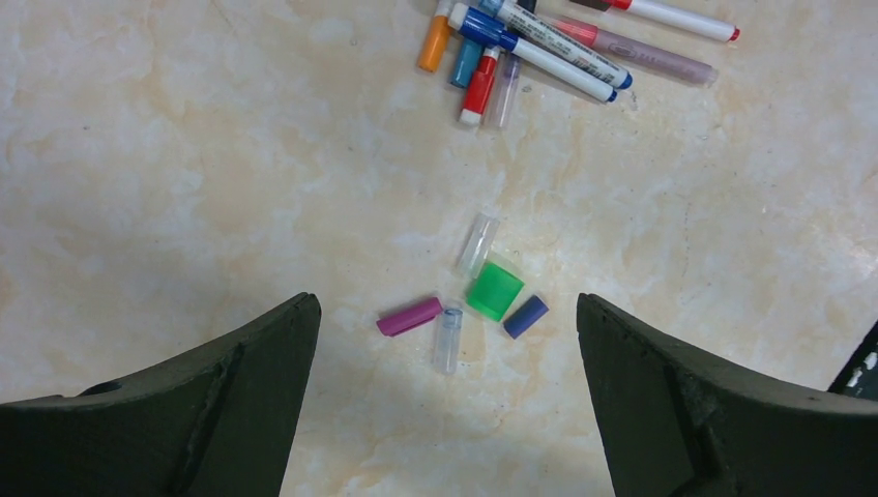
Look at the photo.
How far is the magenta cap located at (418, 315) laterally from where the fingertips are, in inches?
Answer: 0.7 inches left
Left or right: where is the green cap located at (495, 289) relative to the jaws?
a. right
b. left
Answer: a.
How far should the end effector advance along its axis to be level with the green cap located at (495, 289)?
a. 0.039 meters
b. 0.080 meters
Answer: b.
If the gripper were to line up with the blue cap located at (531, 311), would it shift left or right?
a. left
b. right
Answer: b.
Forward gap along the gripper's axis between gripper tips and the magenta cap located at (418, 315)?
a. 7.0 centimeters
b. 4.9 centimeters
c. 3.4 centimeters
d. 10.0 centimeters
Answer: a.
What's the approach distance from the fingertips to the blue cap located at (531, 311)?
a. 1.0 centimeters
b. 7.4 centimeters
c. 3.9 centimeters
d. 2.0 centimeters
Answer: b.
